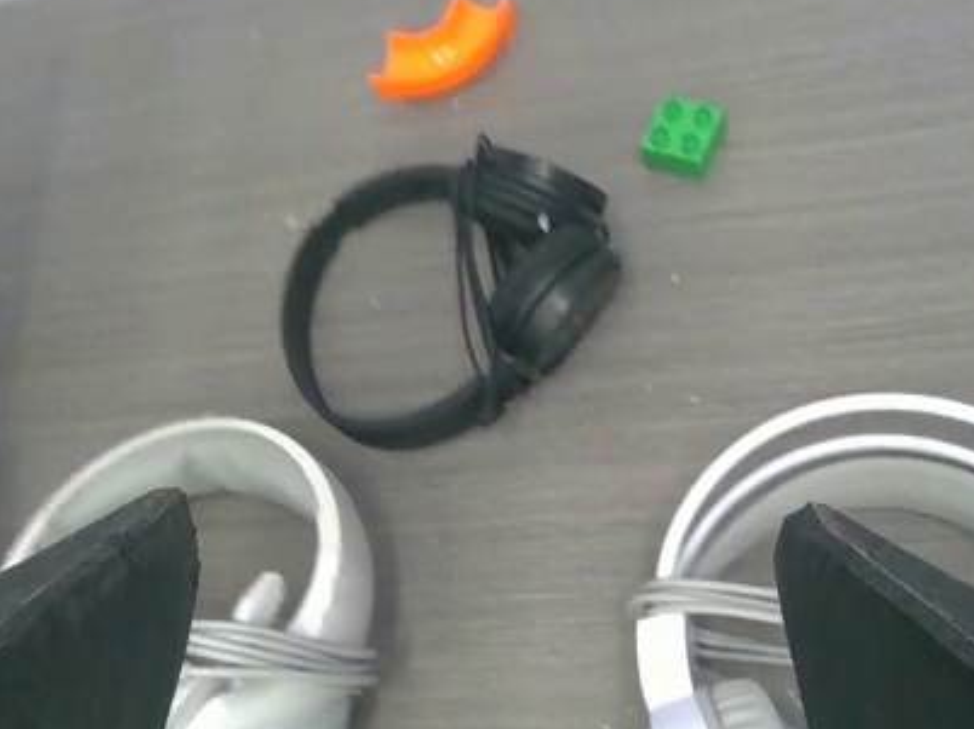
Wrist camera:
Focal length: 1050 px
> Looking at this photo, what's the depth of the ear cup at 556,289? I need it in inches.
17.7
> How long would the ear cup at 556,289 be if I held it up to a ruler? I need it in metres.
0.065
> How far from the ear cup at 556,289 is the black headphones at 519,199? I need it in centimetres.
5.0
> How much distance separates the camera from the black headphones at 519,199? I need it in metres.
0.472
